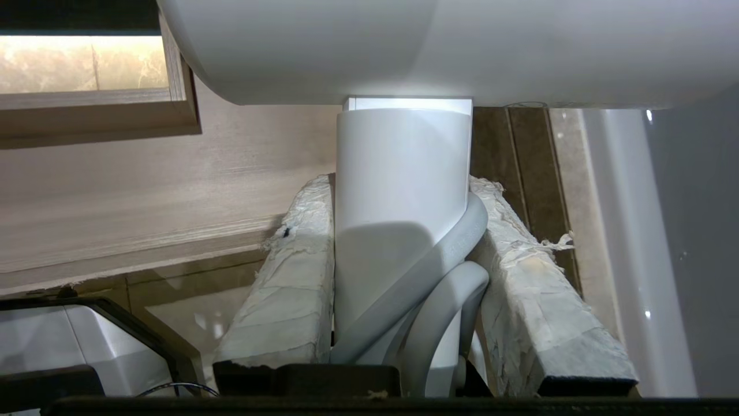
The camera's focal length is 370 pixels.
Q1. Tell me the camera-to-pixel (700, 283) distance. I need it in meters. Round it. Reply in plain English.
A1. Roughly 0.37 meters.

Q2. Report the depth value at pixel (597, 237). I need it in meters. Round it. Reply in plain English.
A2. It's roughly 0.39 meters from the lens.

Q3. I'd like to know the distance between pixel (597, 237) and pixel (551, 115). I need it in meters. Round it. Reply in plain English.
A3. Around 0.14 meters.

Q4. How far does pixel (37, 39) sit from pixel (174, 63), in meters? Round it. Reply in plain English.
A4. That's roughly 0.24 meters.

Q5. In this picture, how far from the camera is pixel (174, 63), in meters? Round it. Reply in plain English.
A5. It's 0.45 meters away.

